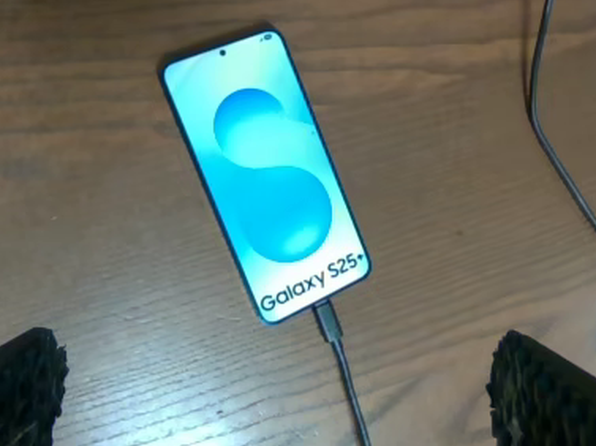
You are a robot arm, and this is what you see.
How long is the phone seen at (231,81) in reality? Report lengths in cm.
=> 16
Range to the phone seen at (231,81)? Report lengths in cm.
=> 29
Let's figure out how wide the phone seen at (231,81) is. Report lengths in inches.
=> 3
